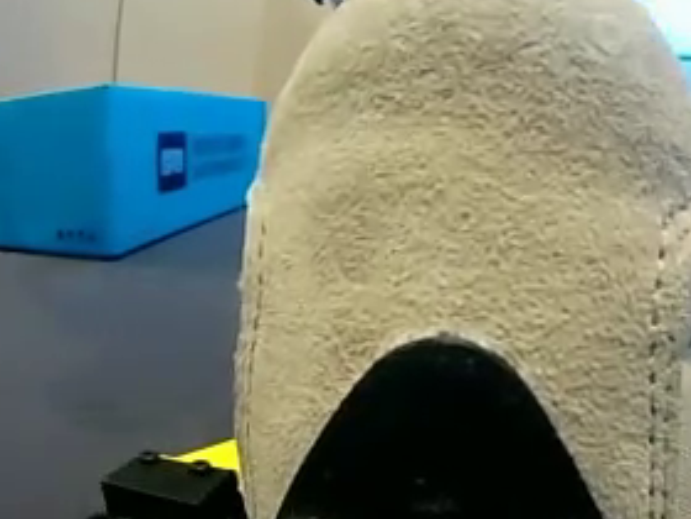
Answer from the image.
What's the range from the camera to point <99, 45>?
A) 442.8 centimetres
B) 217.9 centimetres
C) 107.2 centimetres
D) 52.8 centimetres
B
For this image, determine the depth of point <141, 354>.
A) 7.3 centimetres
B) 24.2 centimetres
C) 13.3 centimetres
B
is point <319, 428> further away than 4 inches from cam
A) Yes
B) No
B
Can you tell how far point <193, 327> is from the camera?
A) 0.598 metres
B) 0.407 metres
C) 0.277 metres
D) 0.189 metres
C
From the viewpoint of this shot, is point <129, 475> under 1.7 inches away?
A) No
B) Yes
A
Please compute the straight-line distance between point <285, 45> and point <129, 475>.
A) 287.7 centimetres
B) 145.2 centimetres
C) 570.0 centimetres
A
